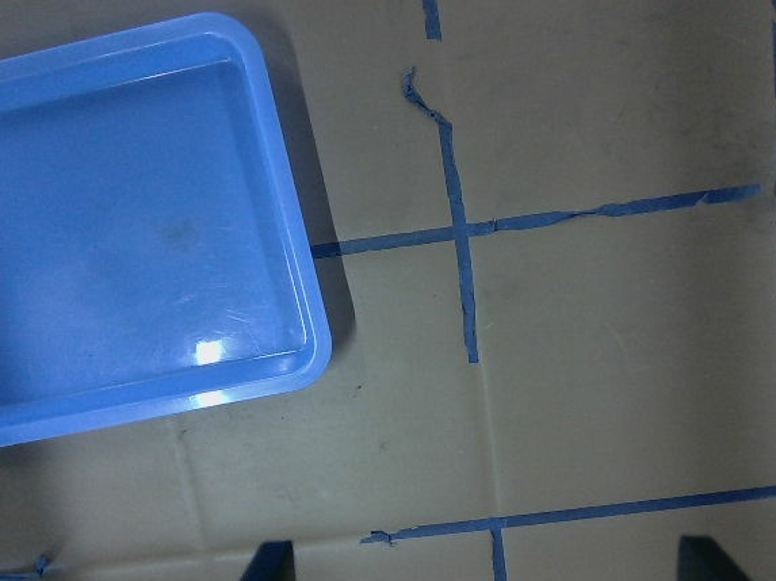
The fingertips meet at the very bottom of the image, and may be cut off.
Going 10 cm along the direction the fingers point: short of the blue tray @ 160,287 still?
Yes
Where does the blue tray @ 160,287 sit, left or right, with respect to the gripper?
left
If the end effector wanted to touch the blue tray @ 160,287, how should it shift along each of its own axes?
Left 22.5 cm, up 5.7 cm and forward 32.7 cm
